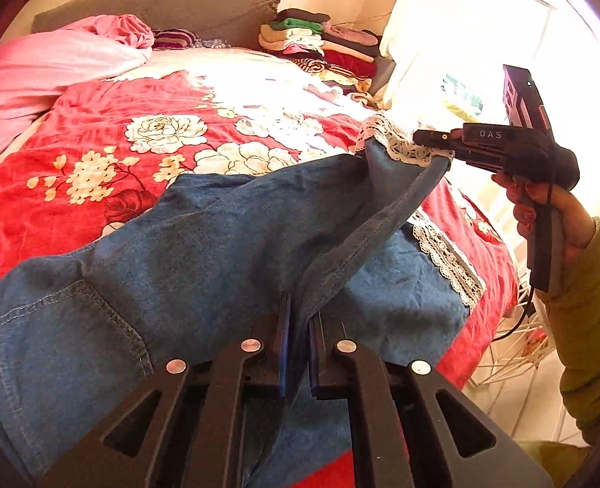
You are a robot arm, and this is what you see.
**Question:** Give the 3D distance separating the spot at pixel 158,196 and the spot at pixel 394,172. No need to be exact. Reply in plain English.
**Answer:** About 22 centimeters apart.

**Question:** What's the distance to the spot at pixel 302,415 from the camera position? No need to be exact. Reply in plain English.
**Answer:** Somewhere near 11 centimeters.

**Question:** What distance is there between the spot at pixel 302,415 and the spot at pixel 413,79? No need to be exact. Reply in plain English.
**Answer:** About 187 centimeters, straight-line.

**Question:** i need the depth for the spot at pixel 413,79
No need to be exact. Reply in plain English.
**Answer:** 125 centimeters.

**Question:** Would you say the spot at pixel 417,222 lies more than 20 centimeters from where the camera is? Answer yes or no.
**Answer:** Yes.

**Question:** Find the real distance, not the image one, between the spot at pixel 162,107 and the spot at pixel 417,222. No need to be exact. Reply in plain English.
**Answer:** Straight line: 43 centimeters.

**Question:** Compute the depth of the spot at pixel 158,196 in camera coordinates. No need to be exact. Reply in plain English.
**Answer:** It's roughly 18 centimeters from the lens.

